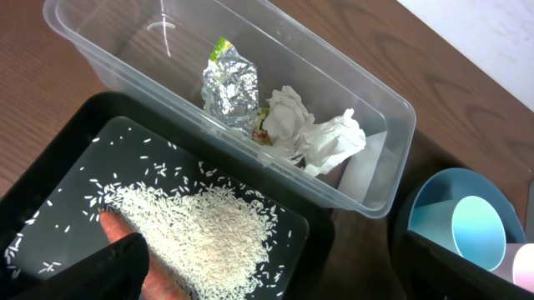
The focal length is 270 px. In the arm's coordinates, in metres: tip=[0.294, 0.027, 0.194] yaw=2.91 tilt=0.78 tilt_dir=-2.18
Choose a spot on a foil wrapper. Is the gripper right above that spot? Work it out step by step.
Foil wrapper: pixel (230, 72)
Spot straight below the gripper: (201, 230)
Offset right in the image: about 0.015 m
Offset up in the image: about 0.161 m
Image right, in the arm's axes = (cos(yaw), sin(yaw)) = (cos(2.91), sin(2.91)) = (-0.973, 0.230)
Image up, in the arm's axes = (-sin(yaw), cos(yaw)) = (-0.230, -0.973)
Move = offset right * image right + offset up * image up = 0.015 * (-0.973, 0.230) + 0.161 * (-0.230, -0.973) = (-0.052, -0.153) m
Goal = tip + move = (0.294, 0.027) + (-0.052, -0.153) = (0.242, -0.126) m
Distance to move = sqrt((-0.052)^2 + (-0.153)^2) = 0.162 m
Lined up (within 0.02 m)? 0.162 >= 0.02, so no
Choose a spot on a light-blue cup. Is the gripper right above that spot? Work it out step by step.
Light-blue cup: pixel (460, 223)
Spot straight below the gripper: (201, 230)
Offset right in the image: about 0.289 m
Offset up in the image: about 0.007 m
Image right, in the arm's axes = (cos(yaw), sin(yaw)) = (cos(2.91), sin(2.91)) = (-0.973, 0.230)
Image up, in the arm's axes = (-sin(yaw), cos(yaw)) = (-0.230, -0.973)
Move = offset right * image right + offset up * image up = 0.289 * (-0.973, 0.230) + 0.007 * (-0.230, -0.973) = (-0.283, 0.060) m
Goal = tip + move = (0.294, 0.027) + (-0.283, 0.060) = (0.011, 0.087) m
Distance to move = sqrt((-0.283)^2 + 0.060^2) = 0.289 m
Lined up (within 0.02 m)? 0.289 >= 0.02, so no
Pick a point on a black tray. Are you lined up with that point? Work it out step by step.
Black tray: pixel (113, 117)
Spot straight below the gripper: (201, 230)
Offset right in the image: about -0.094 m
Offset up in the image: about 0.108 m
Image right, in the arm's axes = (cos(yaw), sin(yaw)) = (cos(2.91), sin(2.91)) = (-0.973, 0.230)
Image up, in the arm's axes = (-sin(yaw), cos(yaw)) = (-0.230, -0.973)
Move = offset right * image right + offset up * image up = -0.094 * (-0.973, 0.230) + 0.108 * (-0.230, -0.973) = (0.067, -0.127) m
Goal = tip + move = (0.294, 0.027) + (0.067, -0.127) = (0.361, -0.100) m
Distance to move = sqrt(0.067^2 + (-0.127)^2) = 0.144 m
Lined up (within 0.02 m)? 0.144 >= 0.02, so no
